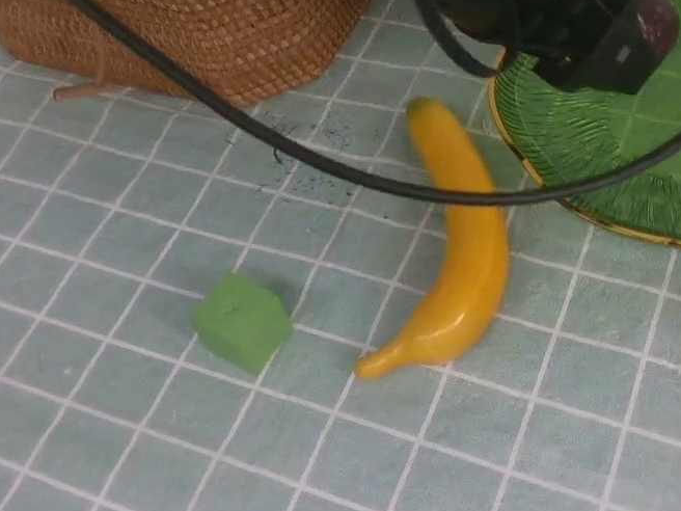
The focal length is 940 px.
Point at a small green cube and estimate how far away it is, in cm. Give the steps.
Position in the image: (242, 320)
Opposite edges: (208, 294), (277, 349)
Apparent size = sqrt((277 - 208)^2 + (349 - 294)^2) = 88 px
True size ≈ 4.7 cm
Distance = focal length * true size / apparent size = 940 * 4.7 / 88 = 50.2 cm
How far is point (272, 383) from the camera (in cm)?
50.8
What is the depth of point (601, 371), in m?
0.49
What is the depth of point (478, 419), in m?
0.48
